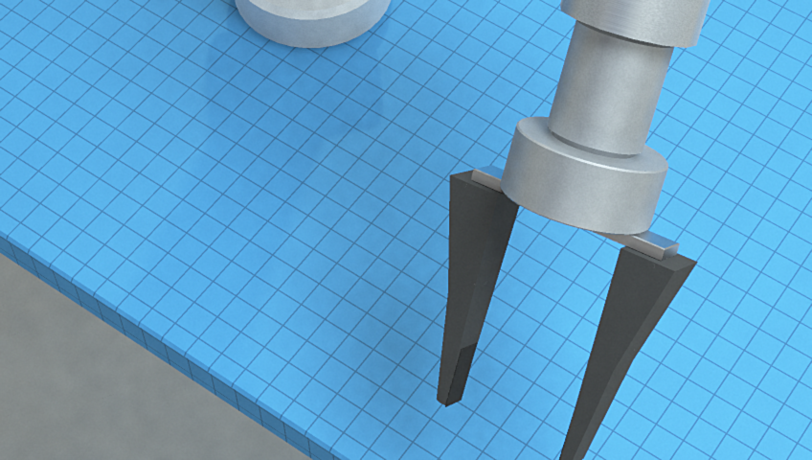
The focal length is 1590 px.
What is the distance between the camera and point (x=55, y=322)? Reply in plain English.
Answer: The camera is 197.2 centimetres from point (x=55, y=322).
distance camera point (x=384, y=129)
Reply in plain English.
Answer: Looks like 97.3 centimetres.
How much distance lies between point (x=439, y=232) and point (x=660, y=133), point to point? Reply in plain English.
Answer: Approximately 15.3 centimetres.
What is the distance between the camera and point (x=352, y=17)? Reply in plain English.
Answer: It's 99.2 centimetres away.
